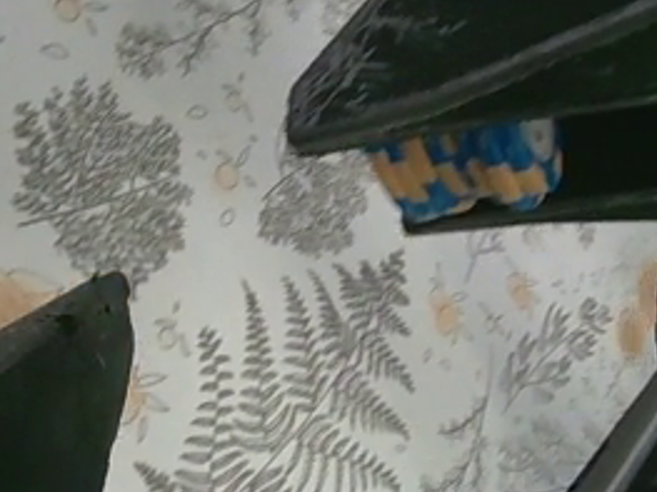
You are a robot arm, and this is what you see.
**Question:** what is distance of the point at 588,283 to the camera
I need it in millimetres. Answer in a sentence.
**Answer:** The distance between the lens and the point at 588,283 is 487 mm.

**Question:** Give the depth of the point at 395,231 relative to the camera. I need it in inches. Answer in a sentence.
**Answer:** Along the camera's viewing axis, the point at 395,231 is 15.0 in out.

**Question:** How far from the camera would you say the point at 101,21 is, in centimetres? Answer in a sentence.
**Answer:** Looking through the camera, the point at 101,21 is about 29.3 cm away.

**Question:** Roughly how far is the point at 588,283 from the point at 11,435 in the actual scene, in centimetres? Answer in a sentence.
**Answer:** In the real scene, the point at 588,283 and the point at 11,435 are separated by 41.2 cm, point to point.

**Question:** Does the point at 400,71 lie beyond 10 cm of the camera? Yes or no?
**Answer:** Yes.

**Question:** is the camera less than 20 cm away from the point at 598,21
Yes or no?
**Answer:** Yes.

